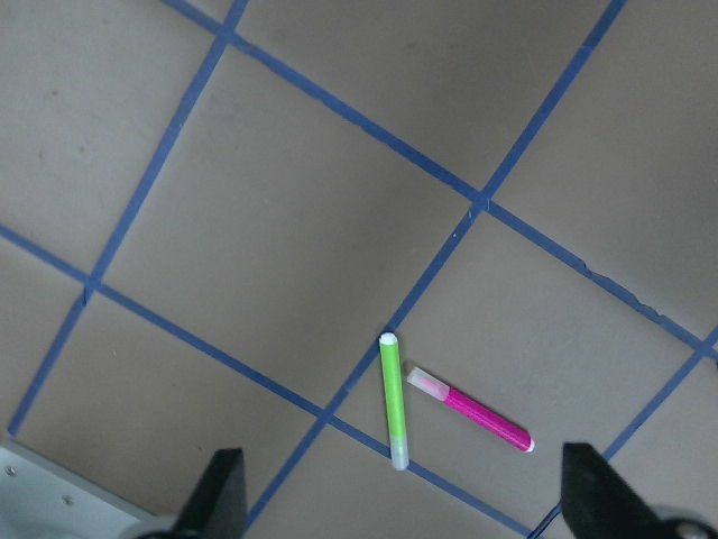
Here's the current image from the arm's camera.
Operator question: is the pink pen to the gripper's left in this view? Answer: No.
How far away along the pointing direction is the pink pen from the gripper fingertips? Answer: 29.4 centimetres.
